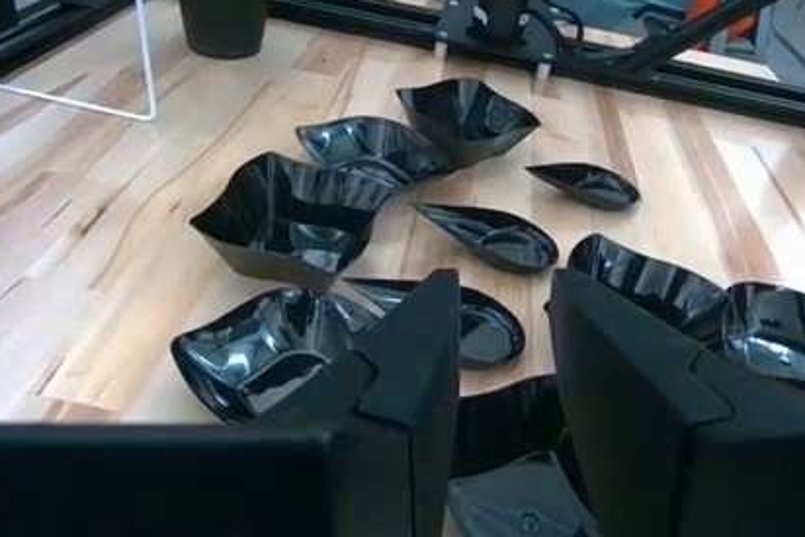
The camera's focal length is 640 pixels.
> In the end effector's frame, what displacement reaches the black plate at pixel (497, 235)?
right by 1.8 centimetres, down by 10.7 centimetres, forward by 27.0 centimetres
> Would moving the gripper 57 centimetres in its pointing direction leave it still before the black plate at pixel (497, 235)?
no
